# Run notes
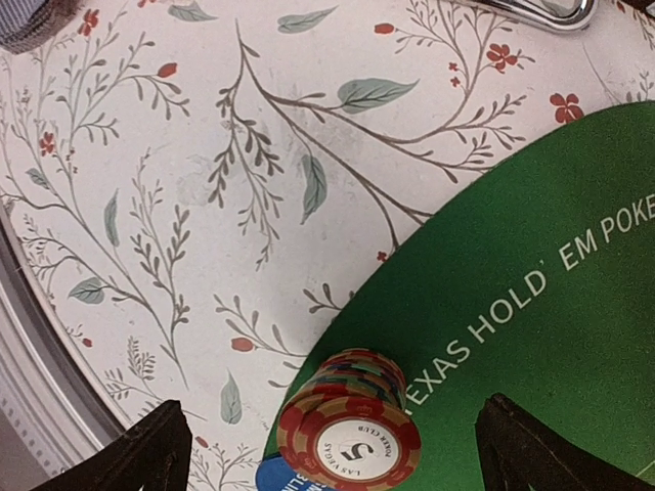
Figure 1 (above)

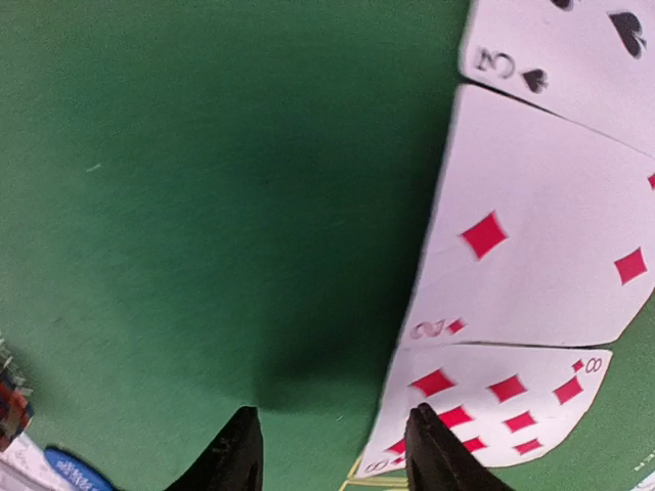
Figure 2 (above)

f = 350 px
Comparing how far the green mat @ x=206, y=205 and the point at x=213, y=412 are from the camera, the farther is the point at x=213, y=412.
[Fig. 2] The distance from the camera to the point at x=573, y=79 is 6.3 cm.
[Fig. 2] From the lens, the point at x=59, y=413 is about 11.4 cm away.
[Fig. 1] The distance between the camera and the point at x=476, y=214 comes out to 12.5 cm.
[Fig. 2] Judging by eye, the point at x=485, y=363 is 9.2 cm from the camera.
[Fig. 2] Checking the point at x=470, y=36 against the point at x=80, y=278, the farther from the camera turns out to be the point at x=80, y=278.
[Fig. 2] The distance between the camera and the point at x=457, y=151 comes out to 7.1 cm.
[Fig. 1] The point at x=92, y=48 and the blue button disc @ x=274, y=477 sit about 25.2 cm from each other.
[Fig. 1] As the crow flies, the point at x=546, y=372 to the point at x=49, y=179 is 27.8 cm.
